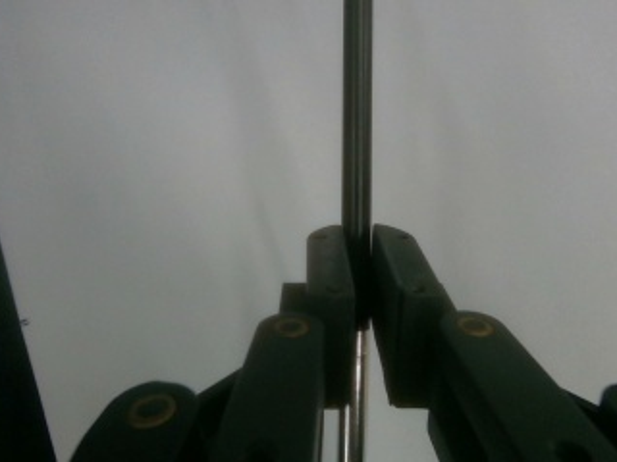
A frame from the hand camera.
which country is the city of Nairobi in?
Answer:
Kenya
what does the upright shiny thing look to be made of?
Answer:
Polished metal, probably steel
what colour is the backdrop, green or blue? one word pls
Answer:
White
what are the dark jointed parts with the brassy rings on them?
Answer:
Those are the gripper's own fingers.
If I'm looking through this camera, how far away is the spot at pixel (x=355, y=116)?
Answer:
89 mm
